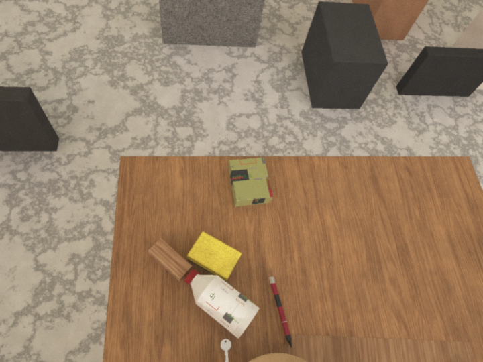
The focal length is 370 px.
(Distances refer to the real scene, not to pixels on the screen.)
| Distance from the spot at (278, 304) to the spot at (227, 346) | 13 centimetres |
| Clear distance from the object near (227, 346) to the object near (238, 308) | 2 centimetres |
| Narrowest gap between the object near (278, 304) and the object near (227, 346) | 11 centimetres |
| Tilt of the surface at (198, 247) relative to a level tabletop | 0 deg |
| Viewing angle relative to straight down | 28 deg |
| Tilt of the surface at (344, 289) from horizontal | 0 deg |
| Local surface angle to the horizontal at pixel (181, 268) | 0 deg |
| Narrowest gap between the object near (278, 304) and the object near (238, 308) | 5 centimetres |
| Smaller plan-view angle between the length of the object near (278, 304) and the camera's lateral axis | 75 deg |
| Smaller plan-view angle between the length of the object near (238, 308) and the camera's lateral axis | 36 deg |
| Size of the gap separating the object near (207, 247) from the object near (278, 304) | 7 centimetres |
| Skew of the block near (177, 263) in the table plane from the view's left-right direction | 40 deg |
